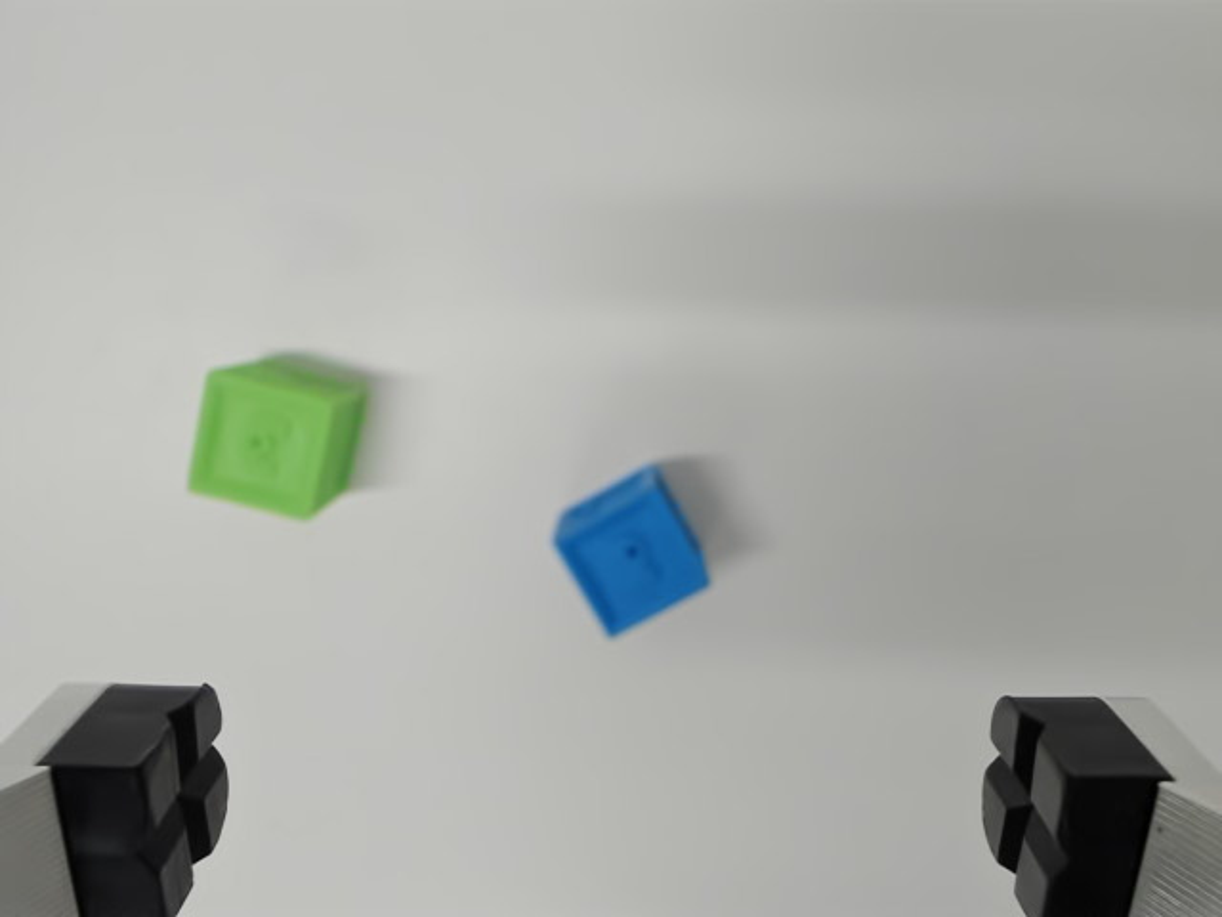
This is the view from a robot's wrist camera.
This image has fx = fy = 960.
A string stretched from the green cube at (273, 438) to the blue cube at (632, 549) would measure 6.5 inches.
To grasp the blue cube at (632, 549), the gripper must open about 2.2 inches.
The width of the green cube at (273, 438) is 3.0 inches.
